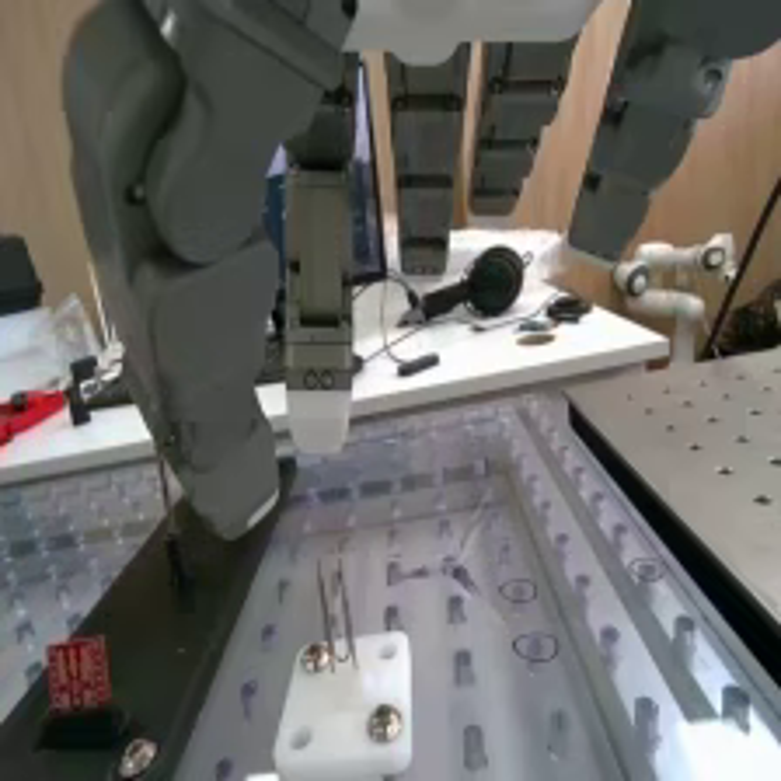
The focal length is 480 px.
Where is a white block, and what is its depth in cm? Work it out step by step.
Position in the image: (357, 706)
Edges: (284, 706), (409, 706)
Size in the image = 409 − 284 = 125 px
Actual size ≈ 3.9 cm
Distance from the camera = focal length × actual size ÷ size in the image = 480 × 3.9 ÷ 125 = 15.0 cm
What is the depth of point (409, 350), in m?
0.82
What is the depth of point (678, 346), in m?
2.38
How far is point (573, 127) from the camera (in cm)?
228.6
